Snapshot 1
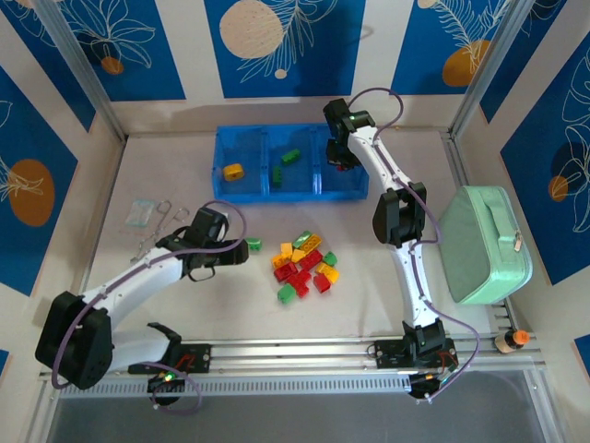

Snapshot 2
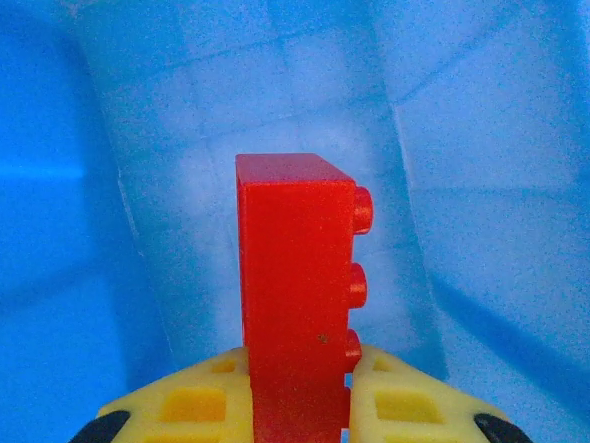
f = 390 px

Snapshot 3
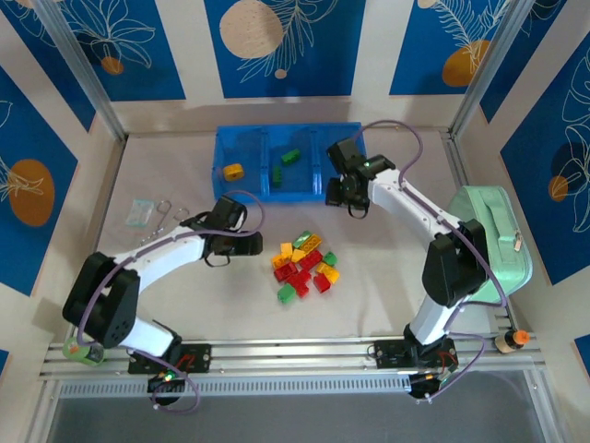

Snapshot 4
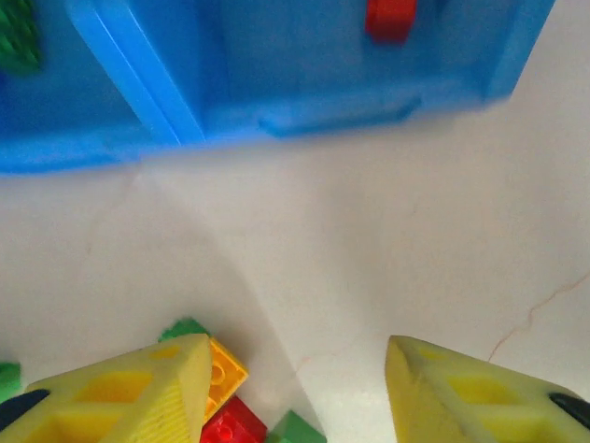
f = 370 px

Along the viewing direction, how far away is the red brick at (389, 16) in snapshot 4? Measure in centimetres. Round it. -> 18 cm
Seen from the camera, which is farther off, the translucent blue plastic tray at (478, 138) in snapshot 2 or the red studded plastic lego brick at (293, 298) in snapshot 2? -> the translucent blue plastic tray
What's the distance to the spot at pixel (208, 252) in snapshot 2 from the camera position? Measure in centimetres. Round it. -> 18 cm
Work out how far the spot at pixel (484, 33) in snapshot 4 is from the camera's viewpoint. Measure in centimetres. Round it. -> 16 cm
